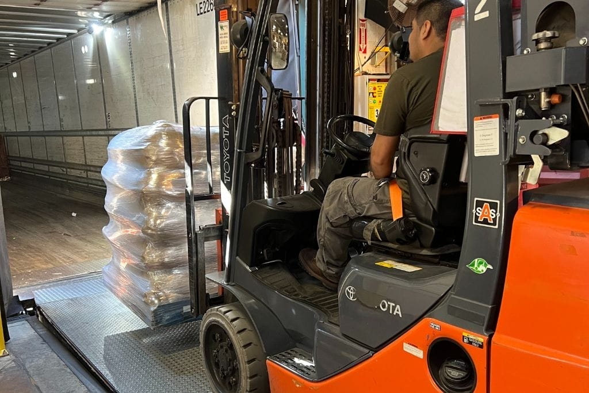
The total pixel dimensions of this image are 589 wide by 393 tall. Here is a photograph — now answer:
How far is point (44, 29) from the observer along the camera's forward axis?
11.5 meters

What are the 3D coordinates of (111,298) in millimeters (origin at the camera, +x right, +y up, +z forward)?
(-1726, -959, 4734)

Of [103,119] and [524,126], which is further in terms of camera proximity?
[103,119]

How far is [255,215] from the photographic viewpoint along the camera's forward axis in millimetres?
2885

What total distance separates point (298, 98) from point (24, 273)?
429 cm

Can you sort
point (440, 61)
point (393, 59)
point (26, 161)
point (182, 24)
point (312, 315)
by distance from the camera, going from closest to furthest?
point (440, 61)
point (312, 315)
point (393, 59)
point (182, 24)
point (26, 161)

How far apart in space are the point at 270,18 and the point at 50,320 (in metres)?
3.28

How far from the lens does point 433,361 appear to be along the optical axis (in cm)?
178

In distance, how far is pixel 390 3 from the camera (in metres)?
4.36

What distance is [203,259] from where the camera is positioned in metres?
3.83

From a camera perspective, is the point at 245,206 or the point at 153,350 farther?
the point at 153,350

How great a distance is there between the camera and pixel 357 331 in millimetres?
2104

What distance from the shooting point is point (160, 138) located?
391 cm

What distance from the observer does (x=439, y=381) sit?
1.76 meters

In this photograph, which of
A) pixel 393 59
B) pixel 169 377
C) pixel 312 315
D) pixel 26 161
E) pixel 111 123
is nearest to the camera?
pixel 312 315

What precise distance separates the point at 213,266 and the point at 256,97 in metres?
1.85

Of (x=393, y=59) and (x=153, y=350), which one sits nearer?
(x=153, y=350)

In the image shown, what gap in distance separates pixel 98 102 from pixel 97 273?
7256 mm

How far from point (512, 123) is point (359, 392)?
4.15 feet

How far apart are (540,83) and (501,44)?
0.19 m

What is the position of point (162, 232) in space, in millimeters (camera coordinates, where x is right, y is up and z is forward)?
(-1027, -278, 3910)

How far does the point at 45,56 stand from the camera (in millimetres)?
14445

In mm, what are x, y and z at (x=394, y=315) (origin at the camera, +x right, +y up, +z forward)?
(382, -453, 1921)
